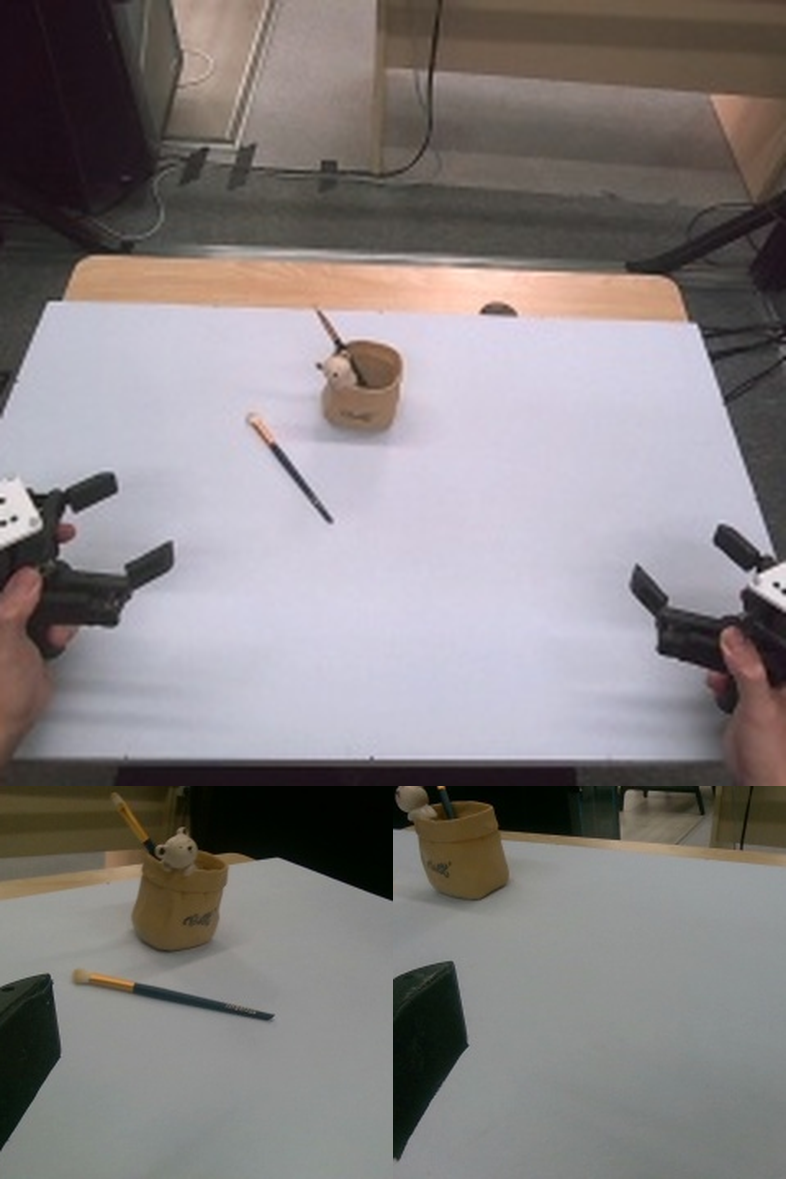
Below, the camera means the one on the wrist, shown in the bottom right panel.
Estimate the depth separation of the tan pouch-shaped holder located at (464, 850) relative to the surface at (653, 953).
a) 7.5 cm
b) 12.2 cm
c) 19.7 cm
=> a
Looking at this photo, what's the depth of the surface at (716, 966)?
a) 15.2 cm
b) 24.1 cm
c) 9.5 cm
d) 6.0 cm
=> b
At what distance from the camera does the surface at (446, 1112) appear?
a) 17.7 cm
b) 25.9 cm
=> a
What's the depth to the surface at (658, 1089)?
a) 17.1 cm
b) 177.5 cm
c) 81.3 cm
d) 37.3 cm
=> a
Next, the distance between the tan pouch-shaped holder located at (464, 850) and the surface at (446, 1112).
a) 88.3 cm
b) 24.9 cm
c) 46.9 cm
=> b
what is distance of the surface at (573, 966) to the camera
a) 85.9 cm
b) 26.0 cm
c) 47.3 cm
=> b
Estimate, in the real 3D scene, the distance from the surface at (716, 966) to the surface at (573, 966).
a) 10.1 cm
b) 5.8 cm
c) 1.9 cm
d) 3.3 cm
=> a
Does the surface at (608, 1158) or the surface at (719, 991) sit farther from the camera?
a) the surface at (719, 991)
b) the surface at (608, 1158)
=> a
